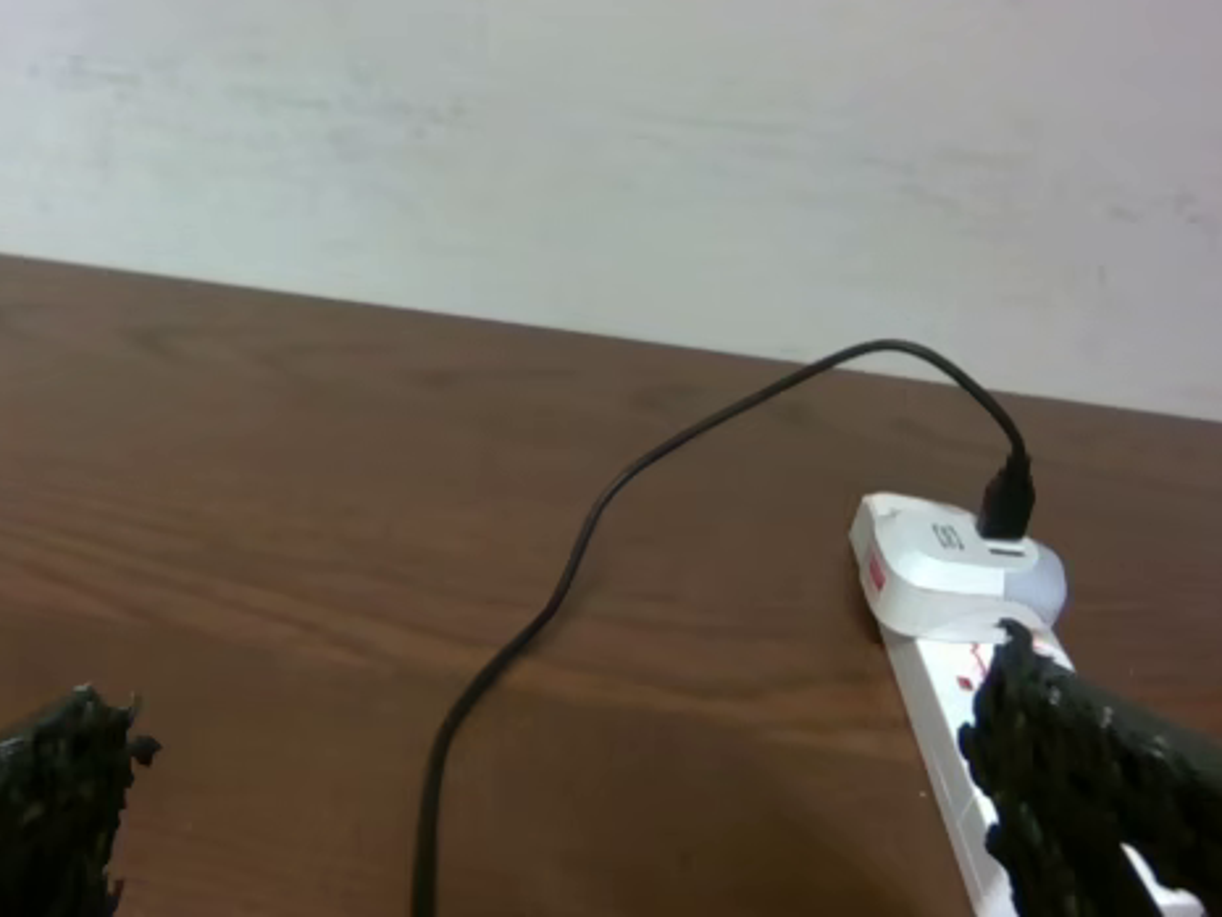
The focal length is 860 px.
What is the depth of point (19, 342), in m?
0.537
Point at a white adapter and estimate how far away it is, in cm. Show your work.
Pixel: (952, 579)
Edge pixels: (939, 641), (970, 516)
Size in the image = √((970 − 939)² + (641 − 516)²) = 129 px
Real size ≈ 5.1 cm
Depth = focal length × real size / size in the image = 860 × 5.1 / 129 = 34.0 cm
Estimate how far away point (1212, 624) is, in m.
0.387
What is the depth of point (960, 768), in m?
0.280
